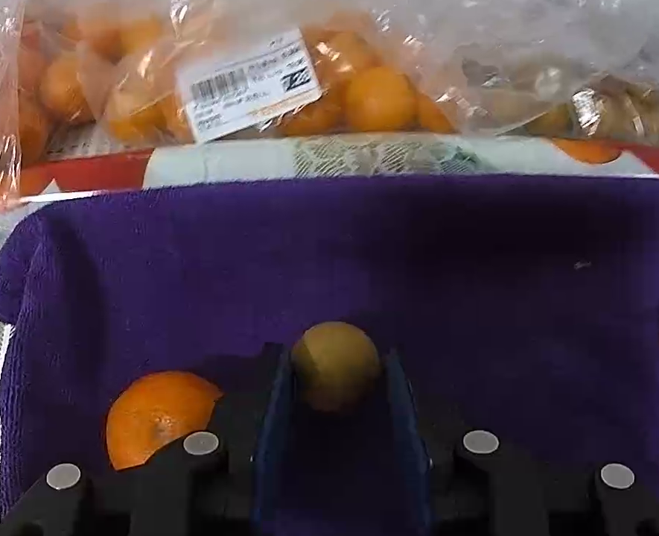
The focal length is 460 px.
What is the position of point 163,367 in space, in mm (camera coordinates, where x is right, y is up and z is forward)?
(-53, -32, 139)

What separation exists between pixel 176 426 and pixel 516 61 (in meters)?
0.203

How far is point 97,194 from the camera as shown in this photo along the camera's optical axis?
139 millimetres

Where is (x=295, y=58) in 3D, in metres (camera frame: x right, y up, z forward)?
(-0.014, 0.087, 0.177)

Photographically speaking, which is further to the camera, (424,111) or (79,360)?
(424,111)

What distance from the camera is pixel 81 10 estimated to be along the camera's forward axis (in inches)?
7.20

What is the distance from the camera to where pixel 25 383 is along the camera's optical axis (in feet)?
0.347

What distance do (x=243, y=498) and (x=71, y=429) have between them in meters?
0.074

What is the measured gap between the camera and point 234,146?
16.2 cm

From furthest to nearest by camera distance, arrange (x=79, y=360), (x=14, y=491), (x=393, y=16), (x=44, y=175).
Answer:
(x=393, y=16) → (x=44, y=175) → (x=79, y=360) → (x=14, y=491)

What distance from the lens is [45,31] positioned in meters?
0.179

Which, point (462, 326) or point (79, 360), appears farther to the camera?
point (462, 326)

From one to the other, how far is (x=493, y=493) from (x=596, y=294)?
0.129 metres

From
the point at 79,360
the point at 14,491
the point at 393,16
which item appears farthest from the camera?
the point at 393,16

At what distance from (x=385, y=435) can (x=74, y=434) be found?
0.311ft

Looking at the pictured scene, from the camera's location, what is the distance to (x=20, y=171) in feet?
0.469

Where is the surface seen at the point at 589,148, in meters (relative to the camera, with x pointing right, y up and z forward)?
(0.115, 0.051, 0.174)

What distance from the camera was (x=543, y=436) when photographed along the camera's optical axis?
5.39 inches

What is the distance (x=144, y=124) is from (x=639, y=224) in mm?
219

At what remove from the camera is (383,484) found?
0.423ft

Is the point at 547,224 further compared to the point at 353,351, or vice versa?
the point at 547,224

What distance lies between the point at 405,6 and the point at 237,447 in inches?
7.30

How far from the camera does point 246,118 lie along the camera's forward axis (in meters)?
0.178
